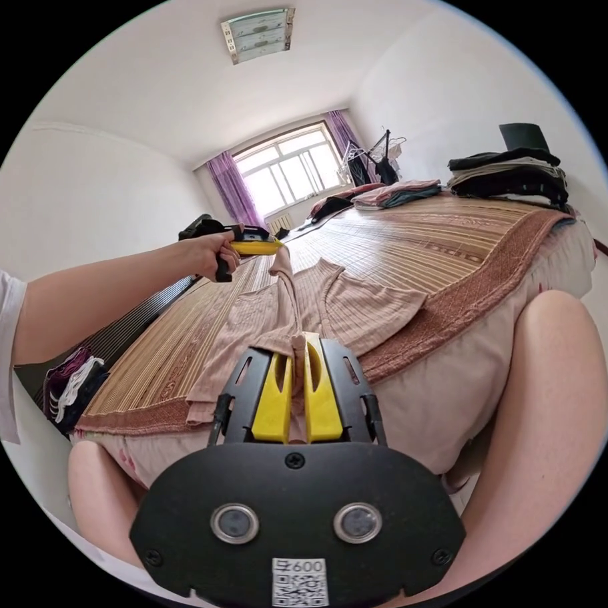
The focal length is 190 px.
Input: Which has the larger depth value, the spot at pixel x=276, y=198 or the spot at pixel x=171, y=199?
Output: the spot at pixel x=276, y=198
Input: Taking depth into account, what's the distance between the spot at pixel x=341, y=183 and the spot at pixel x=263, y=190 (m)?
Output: about 1.70 metres
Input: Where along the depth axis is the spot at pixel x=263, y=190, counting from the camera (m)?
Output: about 3.59 metres
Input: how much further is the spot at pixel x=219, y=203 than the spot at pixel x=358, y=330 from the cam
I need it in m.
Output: about 3.24 metres
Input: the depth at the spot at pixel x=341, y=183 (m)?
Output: about 3.58 metres
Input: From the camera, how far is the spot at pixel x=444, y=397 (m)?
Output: about 0.12 metres
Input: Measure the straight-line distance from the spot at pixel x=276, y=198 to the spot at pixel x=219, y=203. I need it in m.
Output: about 1.23 metres
